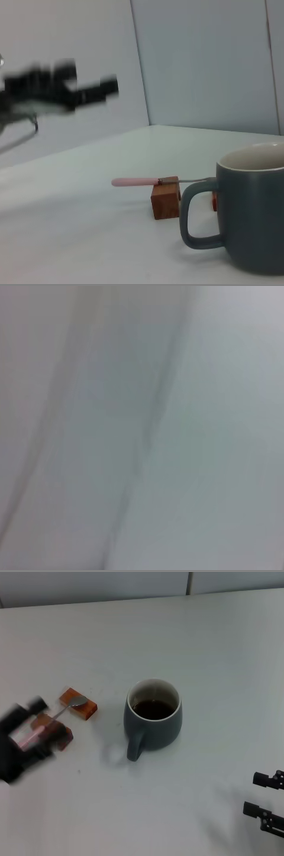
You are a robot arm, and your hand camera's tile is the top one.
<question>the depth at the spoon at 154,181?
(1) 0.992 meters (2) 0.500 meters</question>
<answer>(2)</answer>
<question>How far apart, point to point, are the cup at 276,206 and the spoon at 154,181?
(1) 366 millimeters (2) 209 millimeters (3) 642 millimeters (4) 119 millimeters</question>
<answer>(2)</answer>
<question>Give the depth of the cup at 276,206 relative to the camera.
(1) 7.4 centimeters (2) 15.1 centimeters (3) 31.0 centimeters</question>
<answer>(3)</answer>
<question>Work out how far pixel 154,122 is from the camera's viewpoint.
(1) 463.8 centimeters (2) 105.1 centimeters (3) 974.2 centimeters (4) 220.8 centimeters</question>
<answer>(2)</answer>
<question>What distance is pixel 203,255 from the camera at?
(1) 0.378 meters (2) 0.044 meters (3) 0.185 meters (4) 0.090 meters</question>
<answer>(1)</answer>
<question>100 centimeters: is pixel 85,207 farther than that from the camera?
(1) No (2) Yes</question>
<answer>(1)</answer>
